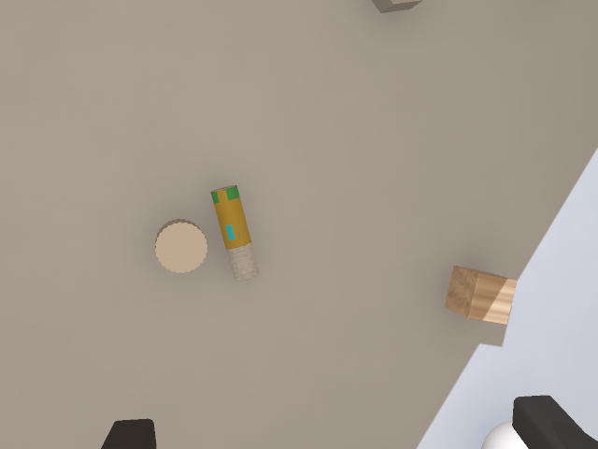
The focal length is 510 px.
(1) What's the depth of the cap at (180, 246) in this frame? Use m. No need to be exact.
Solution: Around 0.26 m.
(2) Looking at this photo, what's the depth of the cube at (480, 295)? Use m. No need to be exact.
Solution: It's roughly 0.30 m from the lens.
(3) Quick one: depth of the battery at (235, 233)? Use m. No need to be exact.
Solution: Looks like 0.27 m.
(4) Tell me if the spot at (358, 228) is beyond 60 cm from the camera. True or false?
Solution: False
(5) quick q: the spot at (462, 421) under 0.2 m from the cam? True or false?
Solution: False
